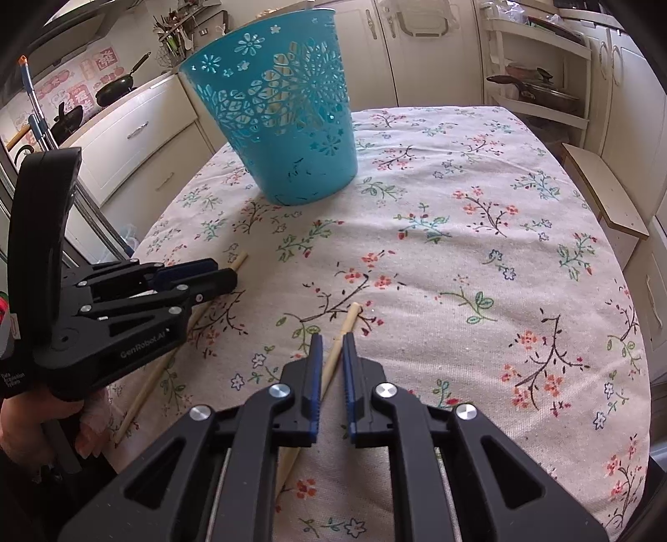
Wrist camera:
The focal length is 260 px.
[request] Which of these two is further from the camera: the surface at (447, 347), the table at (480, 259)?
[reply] table at (480, 259)
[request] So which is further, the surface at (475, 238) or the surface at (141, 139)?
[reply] surface at (141, 139)
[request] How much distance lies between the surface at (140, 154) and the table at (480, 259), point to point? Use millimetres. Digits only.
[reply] 1356
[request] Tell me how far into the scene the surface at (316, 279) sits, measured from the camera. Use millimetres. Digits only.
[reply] 163
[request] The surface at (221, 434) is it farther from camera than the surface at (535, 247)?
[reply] No.
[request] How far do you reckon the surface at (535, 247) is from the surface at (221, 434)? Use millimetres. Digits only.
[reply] 193
